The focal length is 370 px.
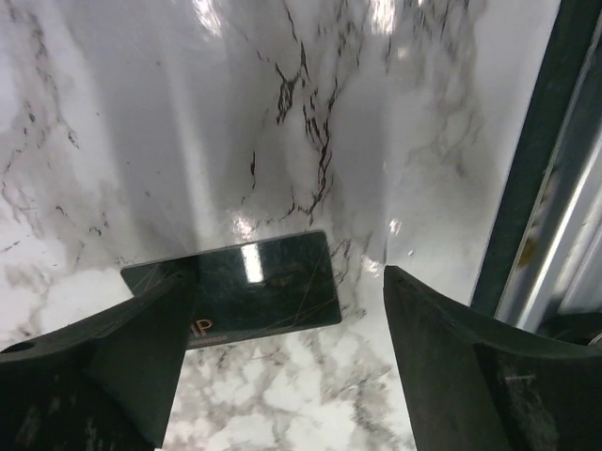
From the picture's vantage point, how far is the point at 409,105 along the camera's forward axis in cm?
12.0

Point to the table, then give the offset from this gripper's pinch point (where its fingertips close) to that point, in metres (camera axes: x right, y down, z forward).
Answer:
[282,385], offset (-0.006, 0.066, 0.049)

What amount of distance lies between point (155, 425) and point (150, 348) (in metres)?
0.024

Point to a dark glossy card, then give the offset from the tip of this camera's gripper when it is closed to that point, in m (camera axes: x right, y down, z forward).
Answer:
(254, 282), offset (-0.015, 0.004, 0.008)

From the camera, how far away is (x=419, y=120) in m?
0.123

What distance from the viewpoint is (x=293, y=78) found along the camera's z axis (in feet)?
0.372

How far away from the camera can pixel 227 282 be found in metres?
0.156

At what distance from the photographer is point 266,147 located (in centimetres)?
12.5

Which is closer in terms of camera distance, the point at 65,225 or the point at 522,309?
the point at 65,225

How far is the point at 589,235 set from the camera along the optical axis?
6.08 inches

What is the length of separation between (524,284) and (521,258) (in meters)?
0.016

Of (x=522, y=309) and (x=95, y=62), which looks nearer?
(x=95, y=62)

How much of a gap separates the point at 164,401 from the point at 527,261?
0.155m

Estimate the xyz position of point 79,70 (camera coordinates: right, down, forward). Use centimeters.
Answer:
(-6.7, -4.7, 10.8)

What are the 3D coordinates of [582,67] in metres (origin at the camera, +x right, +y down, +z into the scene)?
(0.091, -0.052, 0.118)

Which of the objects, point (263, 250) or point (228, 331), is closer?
point (263, 250)

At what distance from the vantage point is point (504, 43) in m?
0.112

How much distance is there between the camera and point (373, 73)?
114 mm
